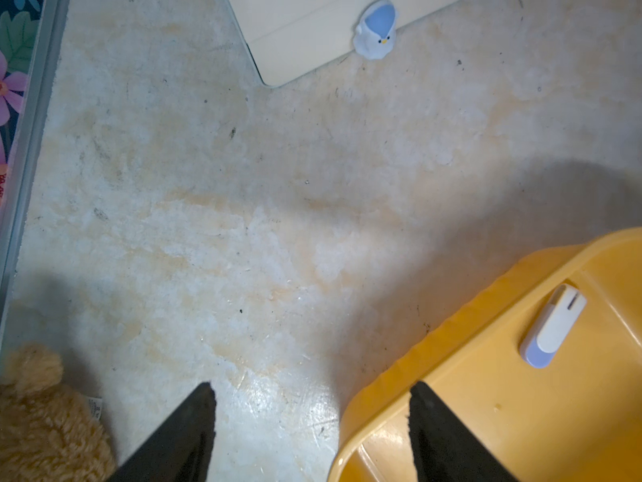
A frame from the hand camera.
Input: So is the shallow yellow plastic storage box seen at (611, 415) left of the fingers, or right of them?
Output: Right
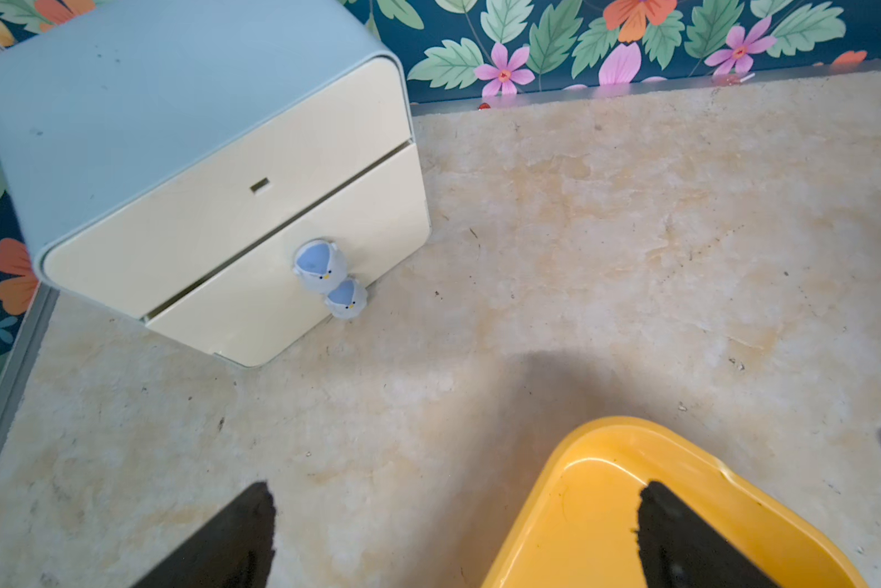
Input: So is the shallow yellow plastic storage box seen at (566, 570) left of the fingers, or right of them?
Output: Right
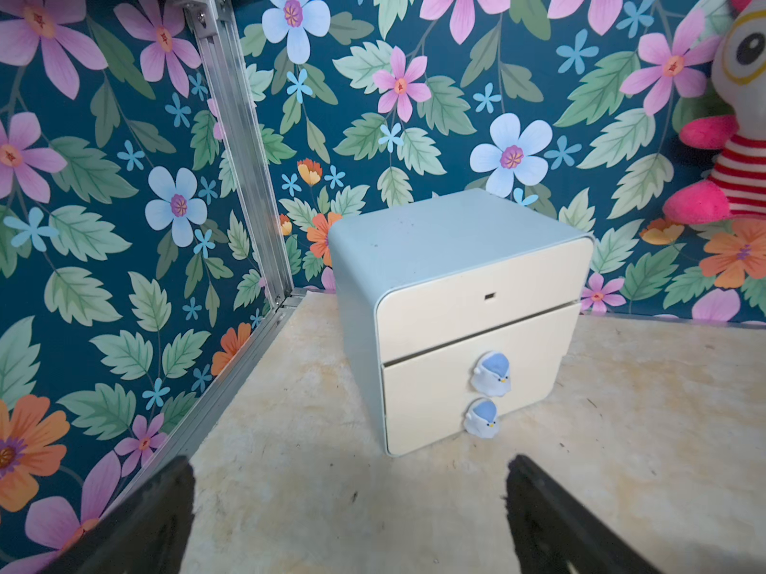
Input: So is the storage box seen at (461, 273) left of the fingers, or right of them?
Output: Right
